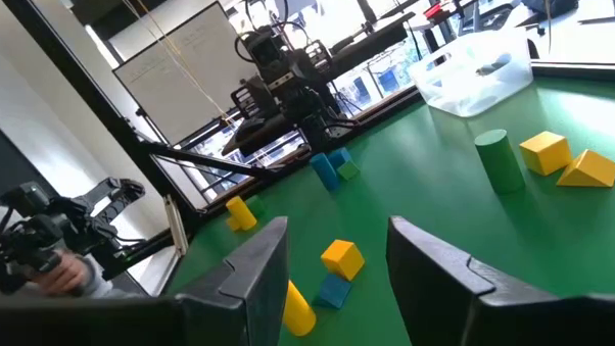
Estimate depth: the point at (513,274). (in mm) around 264 mm
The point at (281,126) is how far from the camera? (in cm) around 113.1 cm
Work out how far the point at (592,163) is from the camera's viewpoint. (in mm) around 294 mm
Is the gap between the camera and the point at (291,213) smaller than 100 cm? yes
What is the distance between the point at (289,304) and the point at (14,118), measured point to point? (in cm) around 317.0 cm
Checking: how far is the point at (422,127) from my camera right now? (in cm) around 60.2 cm
